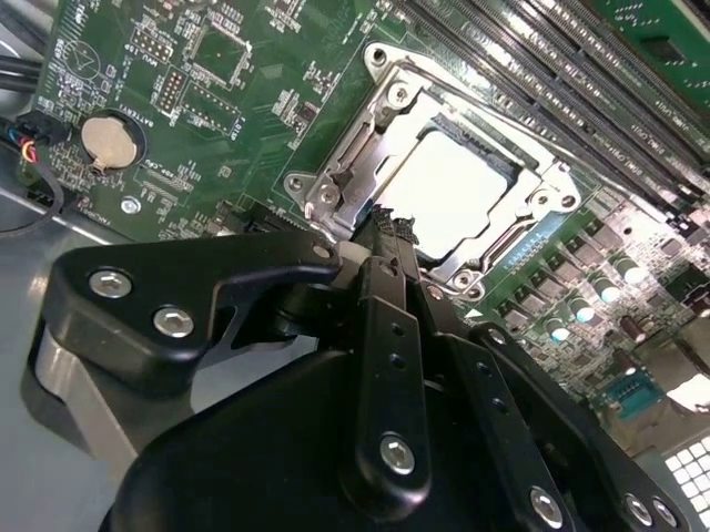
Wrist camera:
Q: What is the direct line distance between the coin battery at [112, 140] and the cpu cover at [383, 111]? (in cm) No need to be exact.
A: It comes to 10cm.
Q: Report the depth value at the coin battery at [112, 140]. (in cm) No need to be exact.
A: The depth is 16cm.
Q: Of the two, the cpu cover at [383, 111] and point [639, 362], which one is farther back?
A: That's point [639, 362].
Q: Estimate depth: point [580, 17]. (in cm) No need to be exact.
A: Maybe 14cm.
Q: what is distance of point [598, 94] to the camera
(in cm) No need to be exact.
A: Point [598, 94] sits about 15cm away.
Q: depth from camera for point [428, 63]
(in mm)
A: 148mm from the camera.
